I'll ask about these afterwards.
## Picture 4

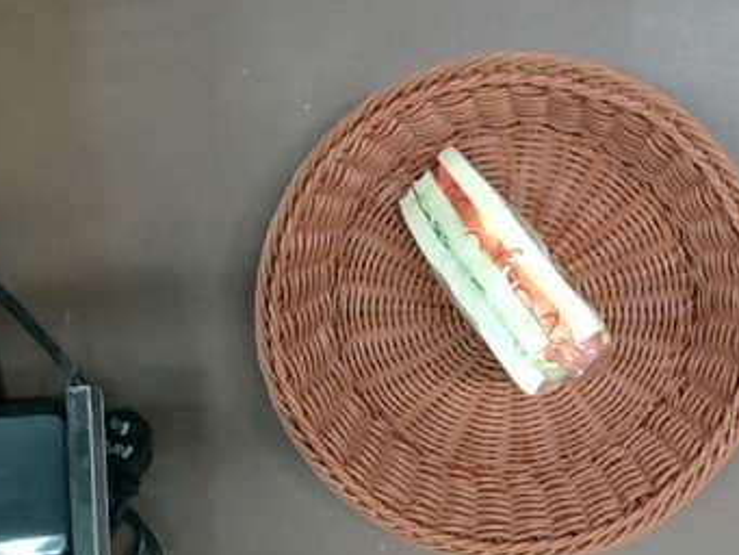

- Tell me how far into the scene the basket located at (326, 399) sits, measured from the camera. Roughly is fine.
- roughly 503 mm
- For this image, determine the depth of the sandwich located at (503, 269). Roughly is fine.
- roughly 434 mm
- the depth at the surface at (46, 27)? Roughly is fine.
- roughly 529 mm
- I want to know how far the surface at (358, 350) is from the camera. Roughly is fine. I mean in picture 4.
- roughly 512 mm
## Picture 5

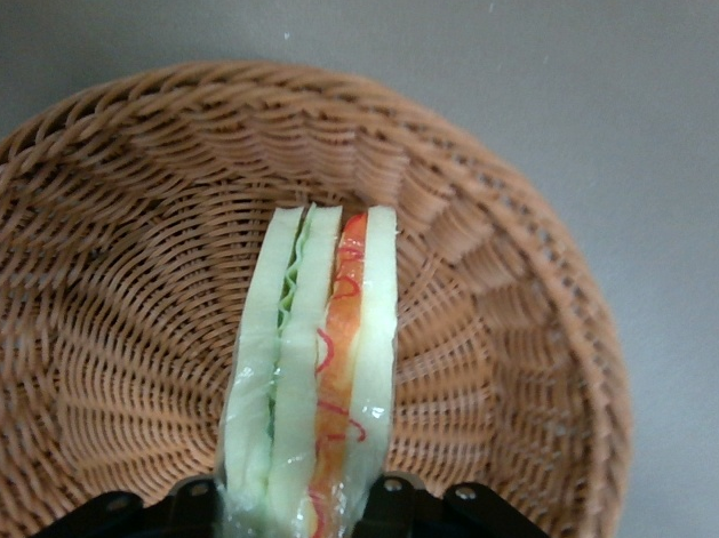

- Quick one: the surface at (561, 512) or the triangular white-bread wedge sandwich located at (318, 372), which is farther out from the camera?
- the surface at (561, 512)
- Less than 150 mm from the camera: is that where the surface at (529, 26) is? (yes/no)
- no
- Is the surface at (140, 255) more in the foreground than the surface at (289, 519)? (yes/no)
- no
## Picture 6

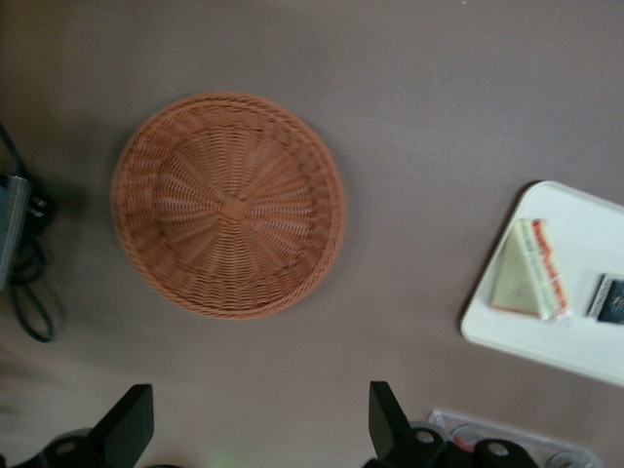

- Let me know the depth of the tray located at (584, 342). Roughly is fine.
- roughly 597 mm
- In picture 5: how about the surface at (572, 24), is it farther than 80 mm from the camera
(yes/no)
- yes
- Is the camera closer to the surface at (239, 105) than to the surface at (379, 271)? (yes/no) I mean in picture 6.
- yes
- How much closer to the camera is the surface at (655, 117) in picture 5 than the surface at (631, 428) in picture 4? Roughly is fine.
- 299 mm
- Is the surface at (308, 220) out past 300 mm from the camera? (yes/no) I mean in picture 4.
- yes
